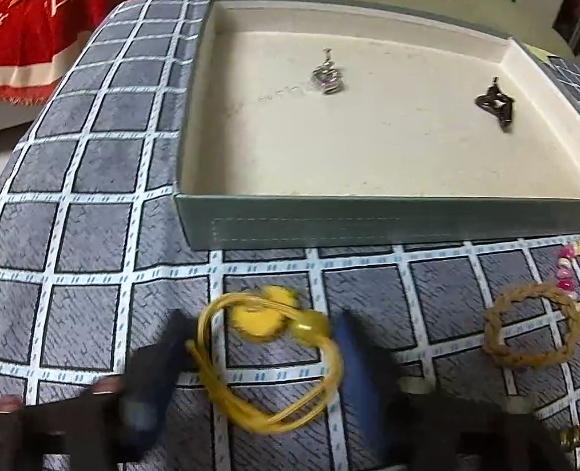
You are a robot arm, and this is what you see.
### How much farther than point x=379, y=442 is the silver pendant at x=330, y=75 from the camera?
Approximately 0.143 m

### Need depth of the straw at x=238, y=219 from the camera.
Not in this picture

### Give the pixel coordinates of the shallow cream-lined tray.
x=401, y=220

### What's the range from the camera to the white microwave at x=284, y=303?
No white microwave in this image

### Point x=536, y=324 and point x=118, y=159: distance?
Approximately 0.226 m

